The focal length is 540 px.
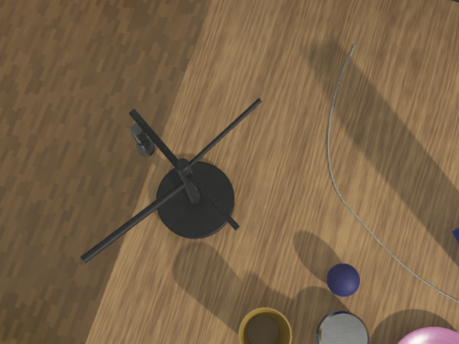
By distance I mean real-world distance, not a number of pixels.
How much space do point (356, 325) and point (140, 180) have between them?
3.595ft

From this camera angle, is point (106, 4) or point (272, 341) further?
point (106, 4)

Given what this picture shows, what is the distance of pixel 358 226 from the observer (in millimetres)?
978

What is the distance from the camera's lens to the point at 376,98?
3.400 feet

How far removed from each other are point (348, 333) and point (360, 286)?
0.301ft

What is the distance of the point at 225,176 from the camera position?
0.988 metres

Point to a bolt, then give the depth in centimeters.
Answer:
(142,141), 87.9 centimeters

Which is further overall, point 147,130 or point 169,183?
point 169,183

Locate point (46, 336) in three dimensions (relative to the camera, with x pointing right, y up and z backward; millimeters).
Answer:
(-582, -525, -1725)

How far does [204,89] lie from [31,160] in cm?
104.5

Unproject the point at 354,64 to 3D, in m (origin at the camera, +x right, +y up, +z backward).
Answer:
(0.244, 0.210, -1.054)

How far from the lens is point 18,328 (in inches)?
68.18

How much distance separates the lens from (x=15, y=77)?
1.939 metres

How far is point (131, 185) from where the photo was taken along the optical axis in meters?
1.840

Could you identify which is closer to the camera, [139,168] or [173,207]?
[173,207]

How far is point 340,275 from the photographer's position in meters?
0.904

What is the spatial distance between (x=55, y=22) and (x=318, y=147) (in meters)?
1.362

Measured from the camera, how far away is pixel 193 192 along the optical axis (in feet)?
2.899
